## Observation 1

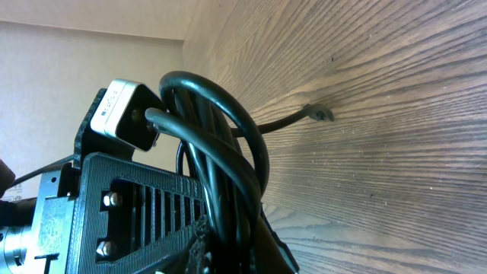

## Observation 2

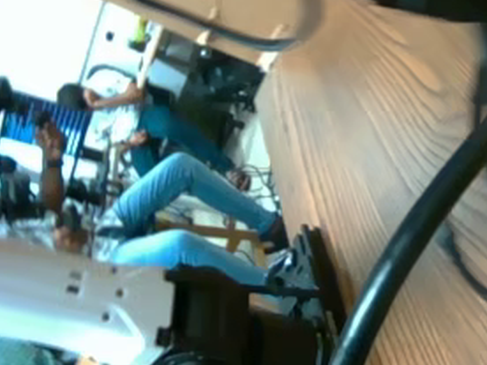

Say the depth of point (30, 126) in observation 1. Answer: About 0.769 meters
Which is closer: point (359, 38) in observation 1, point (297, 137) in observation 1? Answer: Point (359, 38) in observation 1
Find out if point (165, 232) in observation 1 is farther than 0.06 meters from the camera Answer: Yep
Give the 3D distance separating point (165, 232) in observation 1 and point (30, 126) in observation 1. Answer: About 0.912 meters
